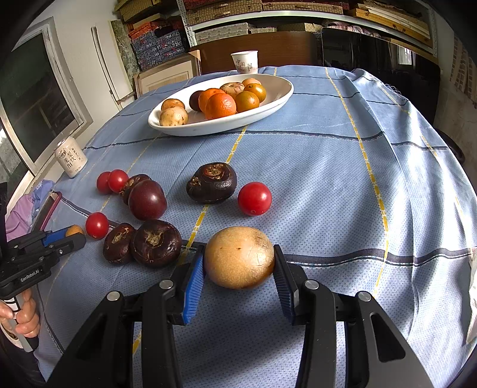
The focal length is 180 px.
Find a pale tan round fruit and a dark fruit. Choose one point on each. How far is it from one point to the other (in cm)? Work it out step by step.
Pale tan round fruit: pixel (239, 259), depth ≈ 9.6 cm
Dark fruit: pixel (214, 182), depth ≈ 15.4 cm
Difference across the image ≈ 5.2 cm
Depth difference = 15.4 - 9.6 = 5.8 cm
Total distance = sqrt(difference across the image^2 + depth difference^2) = sqrt(5.2^2 + 5.8^2) = 7.8 cm
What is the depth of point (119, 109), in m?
1.17
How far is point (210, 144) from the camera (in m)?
0.23
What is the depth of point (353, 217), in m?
0.13
